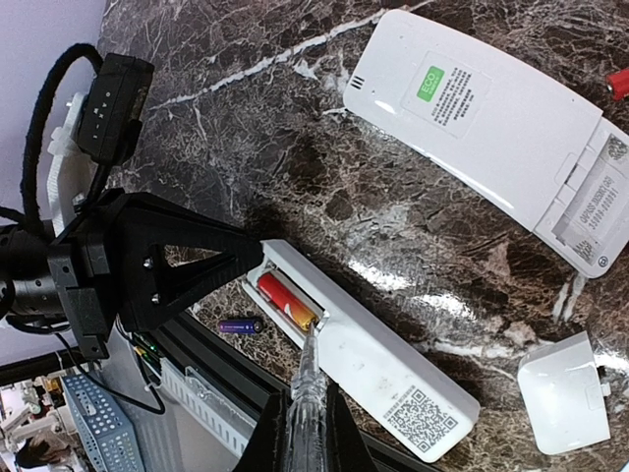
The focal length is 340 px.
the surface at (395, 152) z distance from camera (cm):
15.2
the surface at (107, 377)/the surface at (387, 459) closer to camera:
surface at (387, 459)
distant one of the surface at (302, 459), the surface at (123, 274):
surface at (123, 274)
